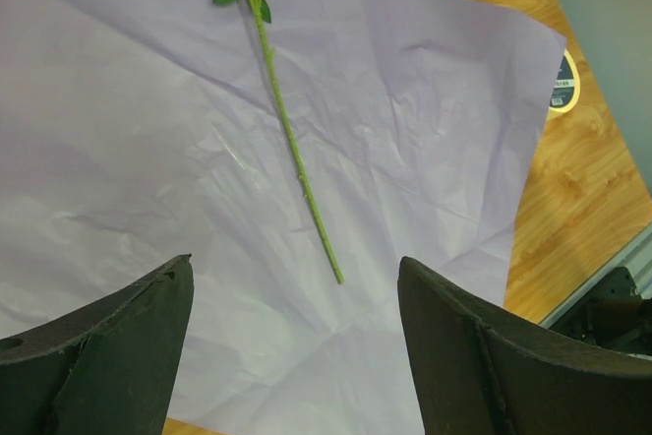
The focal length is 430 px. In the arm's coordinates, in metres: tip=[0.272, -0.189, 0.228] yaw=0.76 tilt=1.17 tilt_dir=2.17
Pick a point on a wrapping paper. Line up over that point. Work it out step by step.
Wrapping paper: at (83, 156)
Going straight down, the gripper lands at: (194, 296)
Offset right in the picture ≈ -0.095 m
Offset up in the picture ≈ 0.103 m
Picture right, in the arm's axes = (cos(yaw), sin(yaw)) = (cos(0.76), sin(0.76)) = (0.725, 0.689)
Picture up, in the arm's axes = (-sin(yaw), cos(yaw)) = (-0.689, 0.725)
Move = offset right × picture right + offset up × picture up = -0.095 × (0.725, 0.689) + 0.103 × (-0.689, 0.725) = (-0.140, 0.009) m
New position = tip + move = (0.272, -0.189) + (-0.140, 0.009) = (0.132, -0.180) m
Distance to move = √((-0.140)² + 0.009²) = 0.140 m
Already lined up (within 0.02 m)? 0.140 ≥ 0.02, so no
